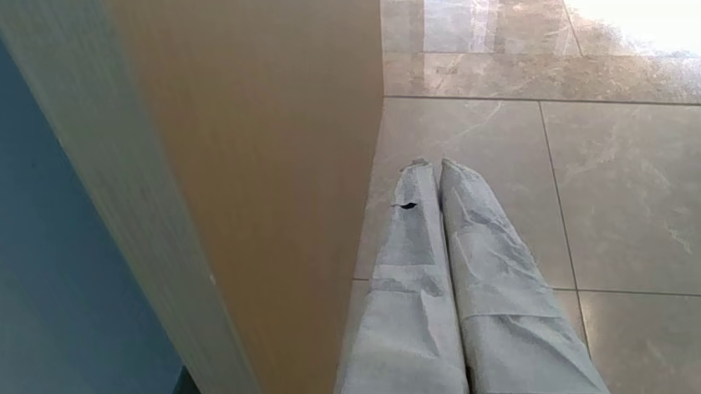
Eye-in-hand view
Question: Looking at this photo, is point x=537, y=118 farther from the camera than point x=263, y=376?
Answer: Yes

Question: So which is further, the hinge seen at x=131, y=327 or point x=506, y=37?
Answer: Not found

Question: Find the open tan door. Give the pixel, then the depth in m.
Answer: x=255, y=107, 0.44 m

